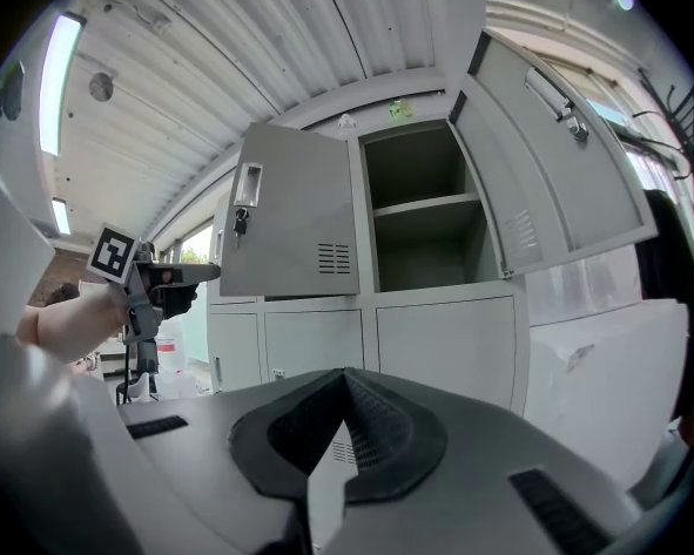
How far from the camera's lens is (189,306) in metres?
0.240

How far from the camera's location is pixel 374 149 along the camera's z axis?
445mm

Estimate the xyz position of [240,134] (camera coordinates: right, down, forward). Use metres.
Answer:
(-0.953, -1.307, 1.204)

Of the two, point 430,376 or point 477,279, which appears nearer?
point 430,376

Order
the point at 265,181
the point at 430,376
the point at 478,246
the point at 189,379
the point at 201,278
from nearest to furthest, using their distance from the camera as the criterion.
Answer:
the point at 201,278 < the point at 430,376 < the point at 265,181 < the point at 478,246 < the point at 189,379

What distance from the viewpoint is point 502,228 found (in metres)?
0.268

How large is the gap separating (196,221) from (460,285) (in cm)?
286.3

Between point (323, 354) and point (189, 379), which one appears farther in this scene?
point (189, 379)

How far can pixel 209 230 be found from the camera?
1.986 m

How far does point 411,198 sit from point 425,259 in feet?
0.888

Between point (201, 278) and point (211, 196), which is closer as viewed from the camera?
point (201, 278)

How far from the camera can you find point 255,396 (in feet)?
0.219

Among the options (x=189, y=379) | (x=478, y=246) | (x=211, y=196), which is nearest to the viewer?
(x=478, y=246)

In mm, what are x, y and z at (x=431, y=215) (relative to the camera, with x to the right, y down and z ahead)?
(218, -161, 422)

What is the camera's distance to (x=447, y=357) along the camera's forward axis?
0.278m

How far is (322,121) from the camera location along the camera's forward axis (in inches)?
42.88

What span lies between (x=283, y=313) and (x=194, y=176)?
7.666 feet

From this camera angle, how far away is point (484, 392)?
0.242m

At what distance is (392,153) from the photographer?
1.501 feet

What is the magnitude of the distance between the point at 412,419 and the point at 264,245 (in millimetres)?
318

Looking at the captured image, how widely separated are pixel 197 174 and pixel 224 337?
2.131m

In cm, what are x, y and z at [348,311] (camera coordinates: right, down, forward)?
(0.3, 6.9, 35.5)

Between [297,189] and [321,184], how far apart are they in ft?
0.186
